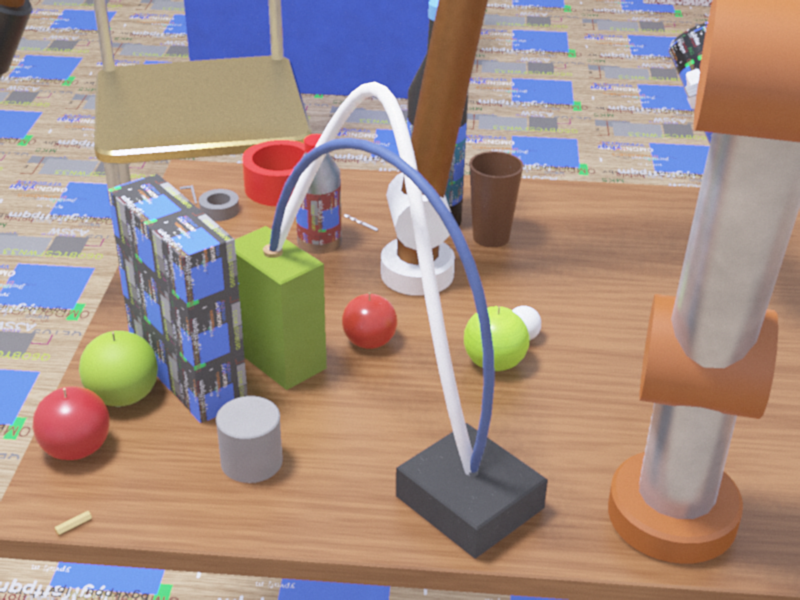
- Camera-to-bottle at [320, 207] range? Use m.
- The camera sees the bottle at [320, 207] at a depth of 1.43 metres.
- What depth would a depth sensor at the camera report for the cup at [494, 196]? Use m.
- Along the camera's viewing axis, the cup at [494, 196] is 1.44 metres out.
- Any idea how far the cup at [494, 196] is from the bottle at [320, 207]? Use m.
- As the crow flies, the cup at [494, 196] to the bottle at [320, 207] is 0.22 metres.
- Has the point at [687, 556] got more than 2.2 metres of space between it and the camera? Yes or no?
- no
